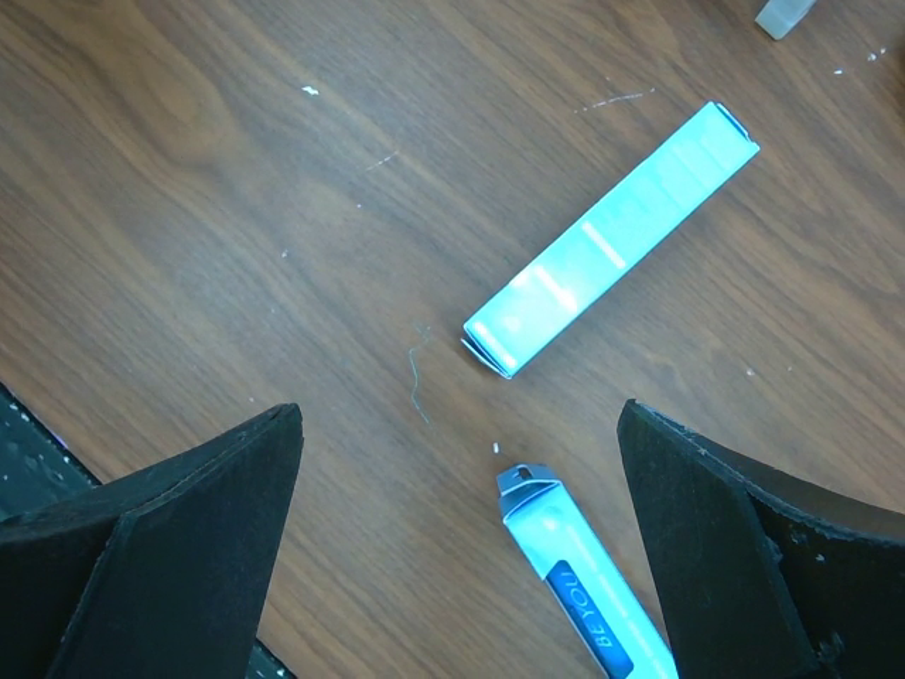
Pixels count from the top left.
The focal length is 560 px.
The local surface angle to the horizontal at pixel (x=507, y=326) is 1 deg.
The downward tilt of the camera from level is 88 deg.
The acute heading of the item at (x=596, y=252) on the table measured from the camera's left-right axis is 42 deg.
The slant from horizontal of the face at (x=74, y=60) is 0 deg.
